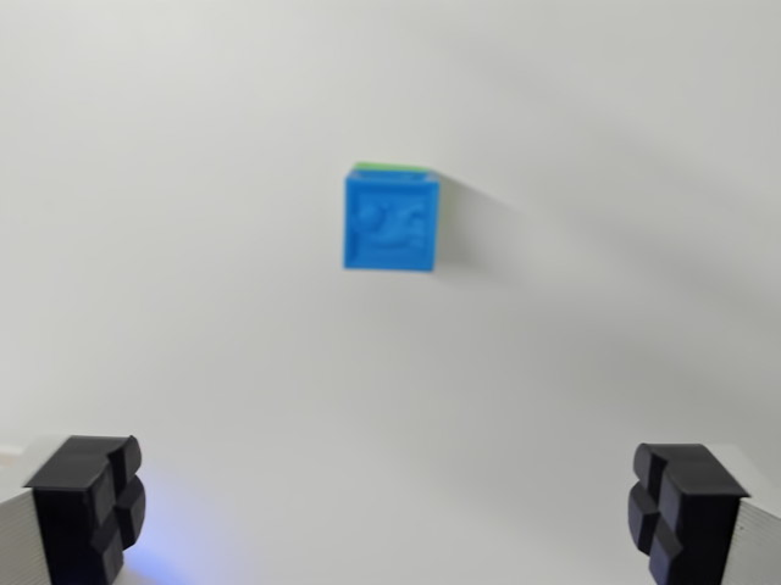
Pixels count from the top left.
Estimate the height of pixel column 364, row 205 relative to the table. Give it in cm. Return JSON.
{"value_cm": 10.1}

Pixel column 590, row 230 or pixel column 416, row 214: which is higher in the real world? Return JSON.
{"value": "pixel column 416, row 214"}

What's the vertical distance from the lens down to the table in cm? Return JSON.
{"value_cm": 45.6}

